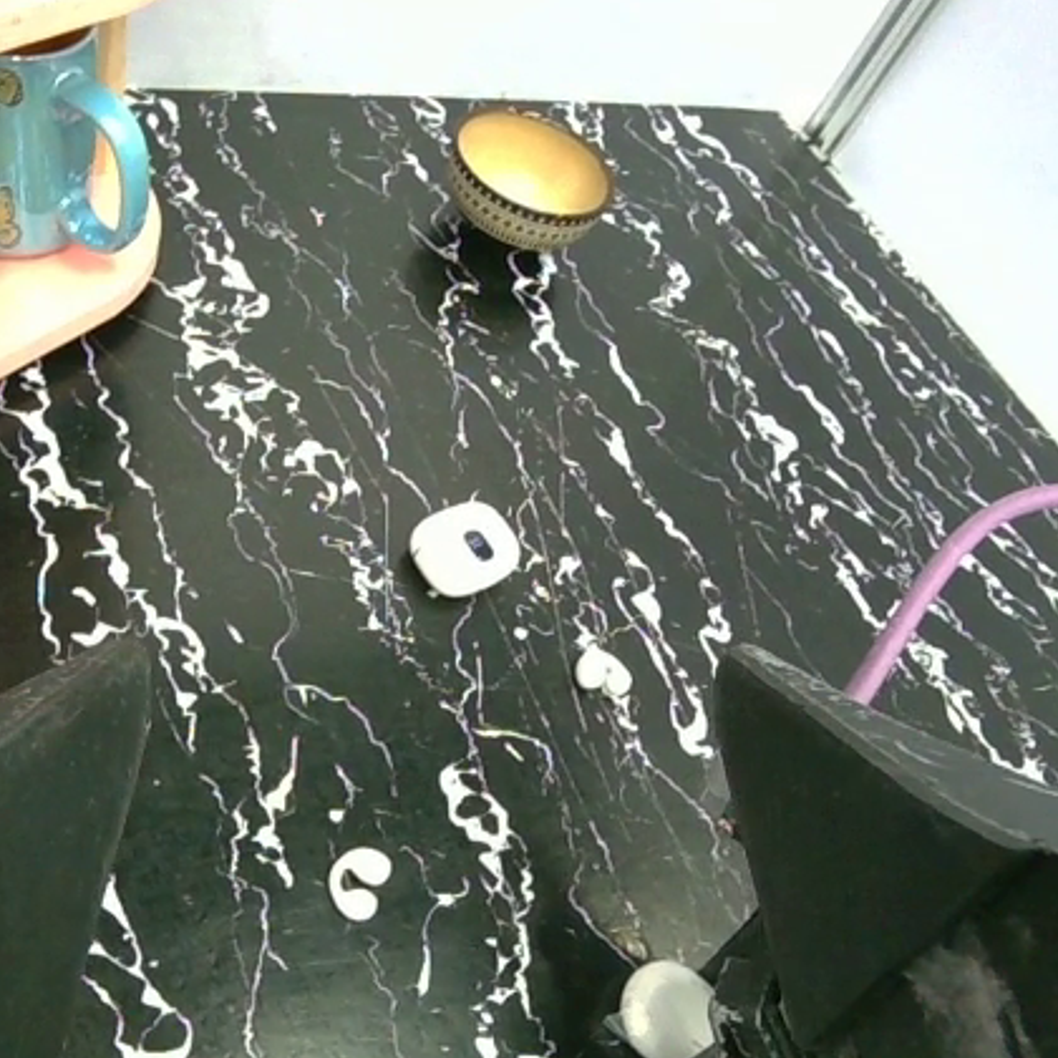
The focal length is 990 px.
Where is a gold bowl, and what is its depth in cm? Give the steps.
Position in the image: (530, 185)
Opposite edges: (457, 135), (594, 226)
Apparent size = √((594 − 457)² + (226 − 135)²) = 164 px
Actual size ≈ 10.7 cm
Depth = focal length × actual size ÷ apparent size = 990 × 10.7 ÷ 164 = 64.6 cm
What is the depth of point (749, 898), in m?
0.46
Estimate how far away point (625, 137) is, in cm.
80.6
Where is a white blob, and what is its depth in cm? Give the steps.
Position in the image: (369, 867)
Opposite edges: (344, 915), (371, 847)
Apparent size = √((371 − 344)² + (915 − 847)²) = 73 px
Actual size ≈ 2.9 cm
Depth = focal length × actual size ÷ apparent size = 990 × 2.9 ÷ 73 = 39.3 cm
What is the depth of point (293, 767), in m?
0.43
